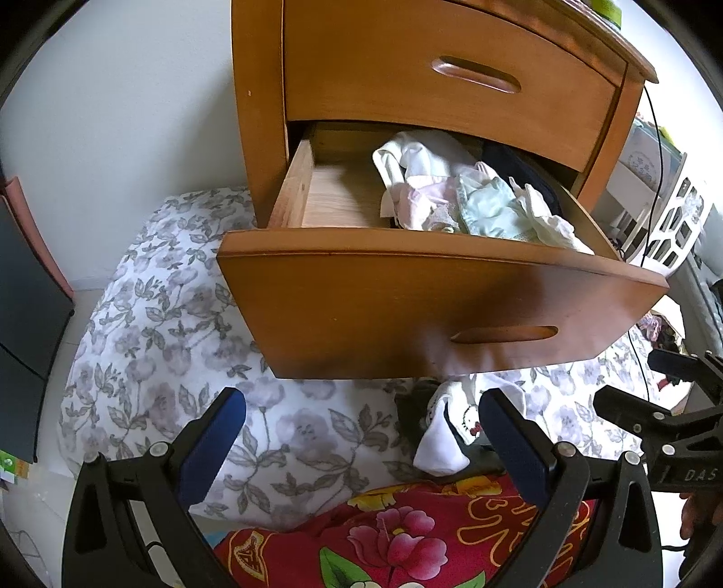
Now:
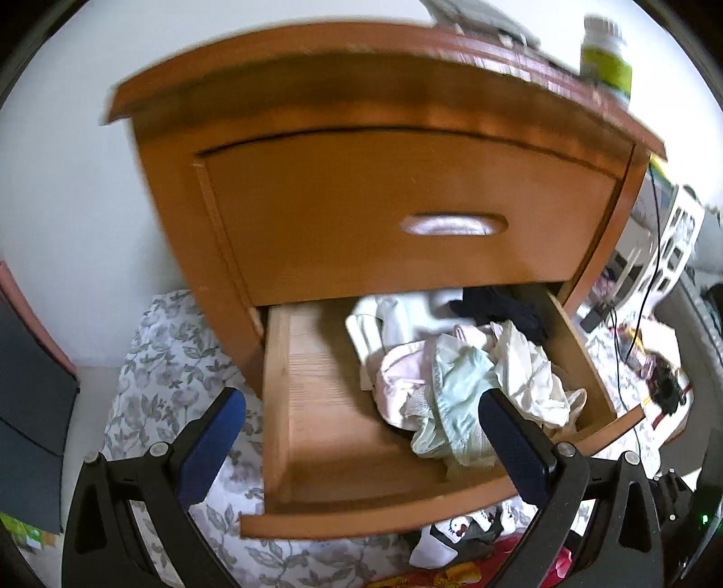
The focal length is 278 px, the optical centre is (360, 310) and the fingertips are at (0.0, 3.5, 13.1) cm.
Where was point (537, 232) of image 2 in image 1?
[547, 105]
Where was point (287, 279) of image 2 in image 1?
[324, 93]
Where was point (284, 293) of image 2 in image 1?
[319, 107]
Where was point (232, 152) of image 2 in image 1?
out of view
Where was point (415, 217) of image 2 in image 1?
[442, 60]
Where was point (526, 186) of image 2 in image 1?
[534, 62]
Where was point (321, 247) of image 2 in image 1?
[362, 67]
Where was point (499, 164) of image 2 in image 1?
[510, 38]
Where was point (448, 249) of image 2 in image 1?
[469, 95]
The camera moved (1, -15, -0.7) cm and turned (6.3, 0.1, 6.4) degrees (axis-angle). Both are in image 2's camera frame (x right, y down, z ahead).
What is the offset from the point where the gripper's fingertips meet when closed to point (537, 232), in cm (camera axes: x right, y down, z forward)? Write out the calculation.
In image 1: (547, 105)
Lens distortion: too large to triangulate
Depth by eye ≈ 22.0 cm
Right of the camera ≈ 17.0 cm
Down from the camera ≈ -7.5 cm
From the fingertips = (right, down, depth) - fingertips = (17.0, -7.5, 22.0) - (0.0, 3.5, 13.1) = (17.0, -11.0, 8.9) cm
Between the fingers? no
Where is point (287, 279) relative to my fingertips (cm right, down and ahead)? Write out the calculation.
In image 1: (324, 93)
Lens distortion: too large to triangulate
Depth by eye ≈ 23.1 cm
Right of the camera ≈ -6.3 cm
Down from the camera ≈ -2.6 cm
From the fingertips = (right, down, depth) - fingertips = (-6.3, -2.6, 23.1) - (0.0, 3.5, 13.1) = (-6.3, -6.1, 10.0) cm
Between the fingers? no
